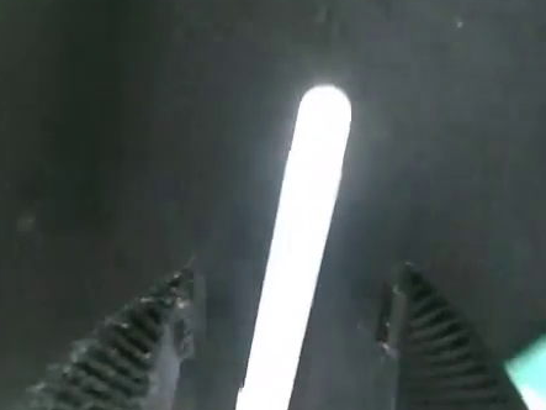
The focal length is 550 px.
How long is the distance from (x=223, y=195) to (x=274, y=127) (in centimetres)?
2.0

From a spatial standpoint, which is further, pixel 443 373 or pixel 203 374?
pixel 203 374

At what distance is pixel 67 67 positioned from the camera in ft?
0.40

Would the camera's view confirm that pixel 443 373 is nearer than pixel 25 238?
Yes

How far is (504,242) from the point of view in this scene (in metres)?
0.14

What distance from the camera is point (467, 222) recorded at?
0.438ft

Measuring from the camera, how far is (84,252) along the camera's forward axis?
138mm

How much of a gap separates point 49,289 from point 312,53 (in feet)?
0.29

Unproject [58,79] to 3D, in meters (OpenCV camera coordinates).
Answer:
(-0.047, -0.028, 0.123)

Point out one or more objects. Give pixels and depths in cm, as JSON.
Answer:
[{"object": "white pen", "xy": [297, 283], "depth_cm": 14.0}]

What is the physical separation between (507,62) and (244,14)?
57mm

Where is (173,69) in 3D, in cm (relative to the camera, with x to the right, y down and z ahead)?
(-2.2, -3.0, 12.2)

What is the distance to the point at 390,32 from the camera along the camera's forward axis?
11.9 cm

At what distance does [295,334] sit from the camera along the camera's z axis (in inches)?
5.71

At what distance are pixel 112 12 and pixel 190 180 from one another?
40 millimetres

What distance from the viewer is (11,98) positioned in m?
0.12

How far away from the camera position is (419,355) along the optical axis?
99mm

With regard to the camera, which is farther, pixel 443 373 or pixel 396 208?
pixel 396 208
